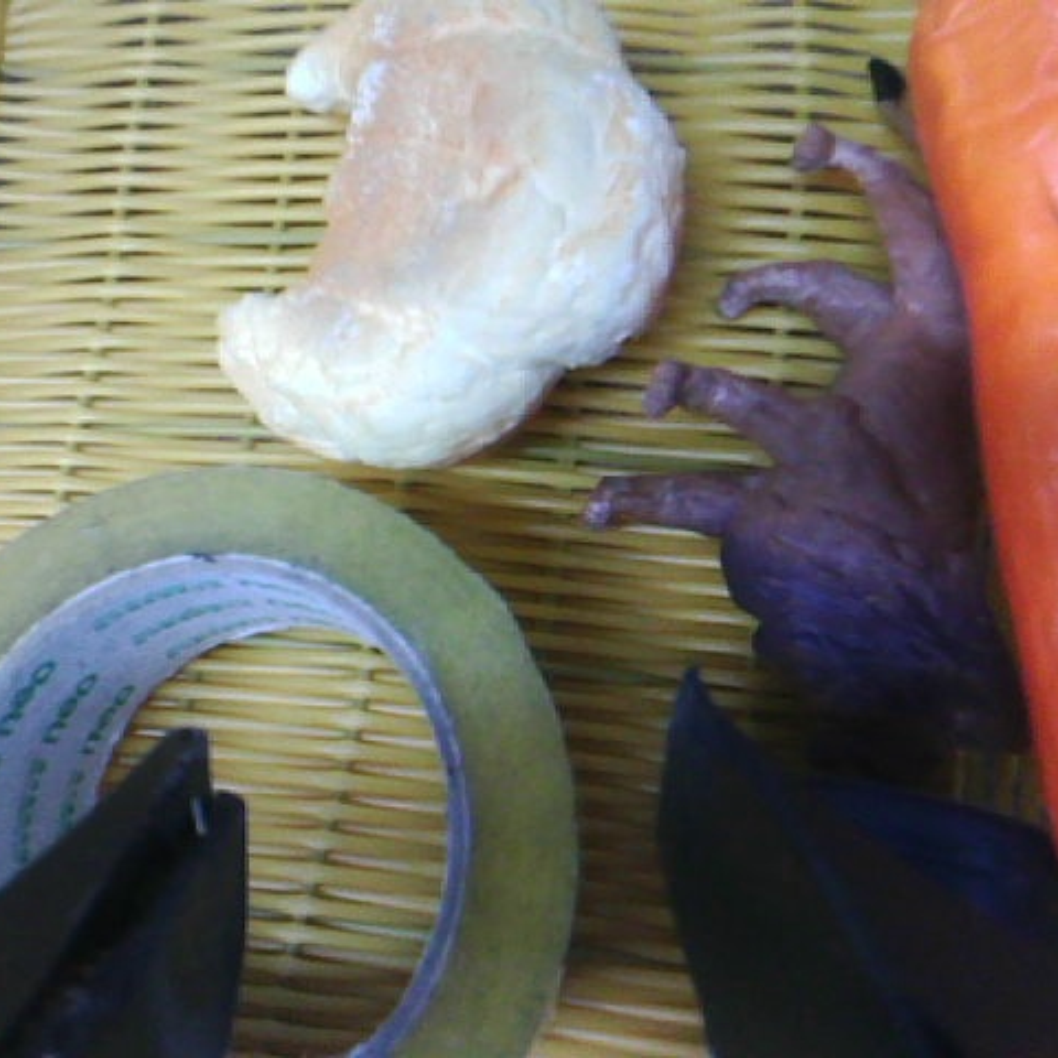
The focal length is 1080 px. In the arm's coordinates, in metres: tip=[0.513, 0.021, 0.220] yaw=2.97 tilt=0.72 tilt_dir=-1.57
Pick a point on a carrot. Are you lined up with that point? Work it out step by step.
Carrot: pixel (1019, 82)
Spot straight below the gripper: (488, 821)
Offset right in the image ≈ 0.086 m
Offset up in the image ≈ 0.106 m
Image right, in the arm's axes = (cos(yaw), sin(yaw)) = (cos(2.97), sin(2.97)) = (-0.985, 0.171)
Image up, in the arm's axes = (-sin(yaw), cos(yaw)) = (-0.171, -0.985)
Move = offset right · image right + offset up · image up = 0.086 · (-0.985, 0.171) + 0.106 · (-0.171, -0.985) = (-0.103, -0.090) m
Target = tip + move = (0.513, 0.021) + (-0.103, -0.090) = (0.410, -0.069) m
Distance to move = √((-0.103)² + (-0.090)²) = 0.137 m
Lined up (within 0.02 m)? 0.137 ≥ 0.02, so no
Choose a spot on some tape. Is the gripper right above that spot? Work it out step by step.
Tape: pixel (5, 706)
Spot straight below the gripper: (488, 821)
Offset right in the image ≈ -0.077 m
Offset up in the image ≈ 0.020 m
Image right, in the arm's axes = (cos(yaw), sin(yaw)) = (cos(2.97), sin(2.97)) = (-0.985, 0.171)
Image up, in the arm's axes = (-sin(yaw), cos(yaw)) = (-0.171, -0.985)
Move = offset right · image right + offset up · image up = -0.077 · (-0.985, 0.171) + 0.020 · (-0.171, -0.985) = (0.072, -0.033) m
Target = tip + move = (0.513, 0.021) + (0.072, -0.033) = (0.585, -0.012) m
Distance to move = √(0.072² + (-0.033)²) = 0.079 m
Lined up (within 0.02 m)? 0.079 ≥ 0.02, so no
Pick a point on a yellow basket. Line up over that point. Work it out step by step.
Yellow basket: pixel (1, 208)
Spot straight below the gripper: (488, 821)
Offset right in the image ≈ -0.110 m
Offset up in the image ≈ 0.139 m
Image right, in the arm's axes = (cos(yaw), sin(yaw)) = (cos(2.97), sin(2.97)) = (-0.985, 0.171)
Image up, in the arm's axes = (-sin(yaw), cos(yaw)) = (-0.171, -0.985)
Move = offset right · image right + offset up · image up = -0.110 · (-0.985, 0.171) + 0.139 · (-0.171, -0.985) = (0.085, -0.156) m
Target = tip + move = (0.513, 0.021) + (0.085, -0.156) = (0.598, -0.135) m
Distance to move = √(0.085² + (-0.156)²) = 0.178 m
Already lined up (within 0.02 m)? 0.178 ≥ 0.02, so no
